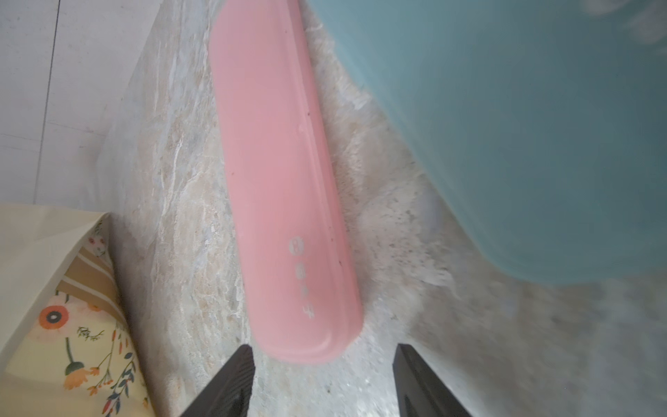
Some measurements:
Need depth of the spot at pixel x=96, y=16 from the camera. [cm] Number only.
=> 26.4
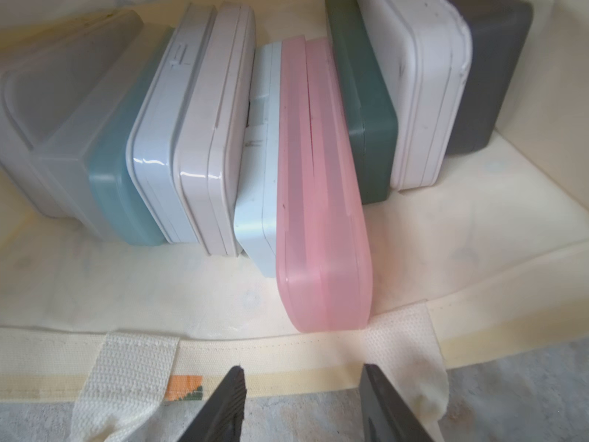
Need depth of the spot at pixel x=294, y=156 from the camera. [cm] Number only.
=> 14.1
